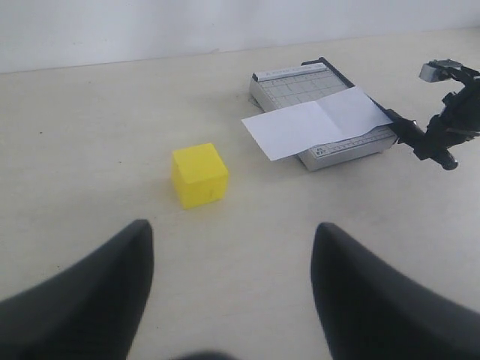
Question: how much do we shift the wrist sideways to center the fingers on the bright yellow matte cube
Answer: Left by 4.3 cm

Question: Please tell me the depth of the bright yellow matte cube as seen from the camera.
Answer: 48.4 cm

